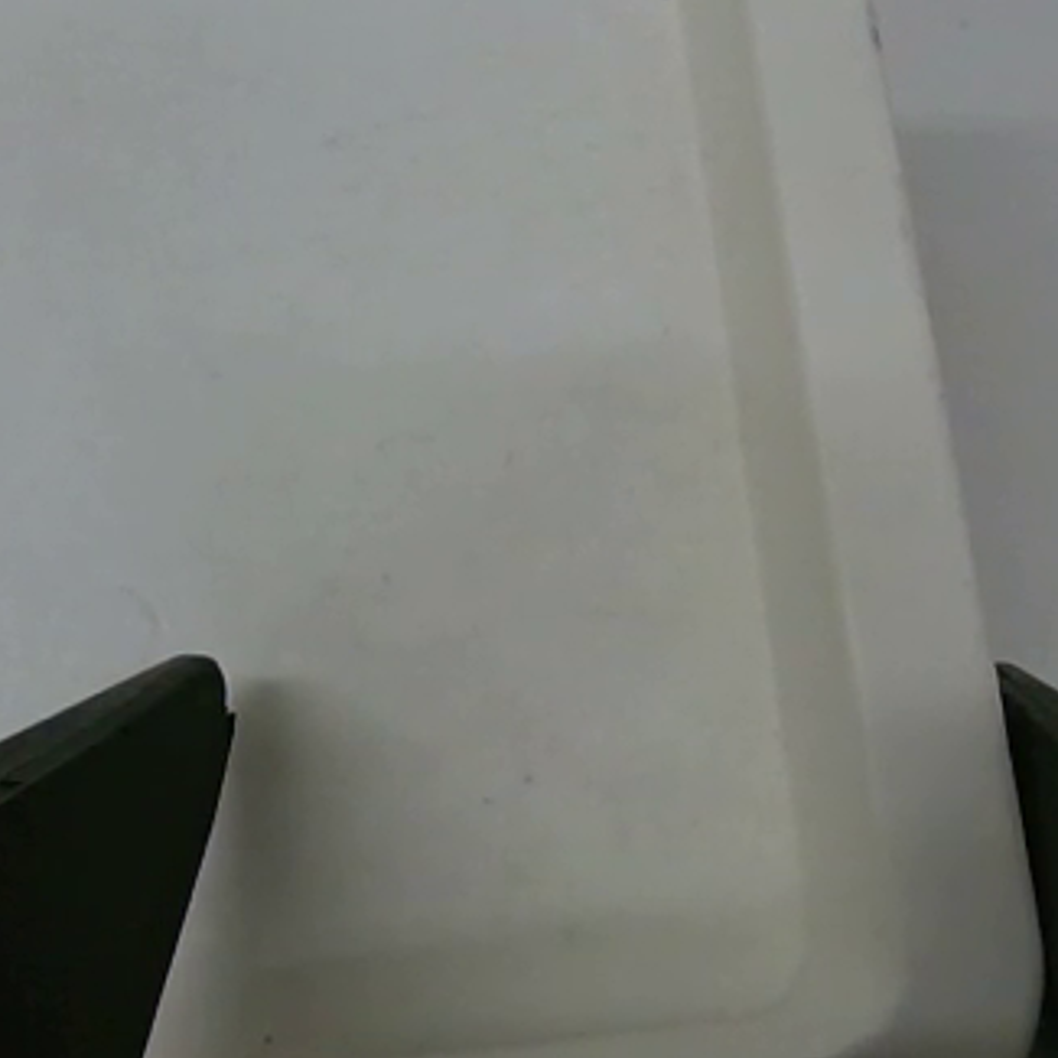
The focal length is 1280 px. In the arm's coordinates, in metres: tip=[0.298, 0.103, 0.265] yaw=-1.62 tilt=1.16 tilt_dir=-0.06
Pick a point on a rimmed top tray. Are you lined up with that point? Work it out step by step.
Rimmed top tray: at (870, 574)
Spot straight below the gripper: (589, 702)
Offset right in the image ≈ 0.029 m
Offset up in the image ≈ 0.008 m
Image right, in the arm's axes = (cos(yaw), sin(yaw)) = (cos(-1.62), sin(-1.62)) = (-0.049, -0.999)
Image up, in the arm's axes = (-sin(yaw), cos(yaw)) = (0.999, -0.049)
Move = offset right × image right + offset up × image up = 0.029 × (-0.049, -0.999) + 0.008 × (0.999, -0.049) = (0.007, -0.029) m
Target = tip + move = (0.298, 0.103) + (0.007, -0.029) = (0.305, 0.074) m
Length of the move = √(0.007² + (-0.029)²) = 0.030 m
Lined up (within 0.02 m)? 0.030 ≥ 0.02, so no
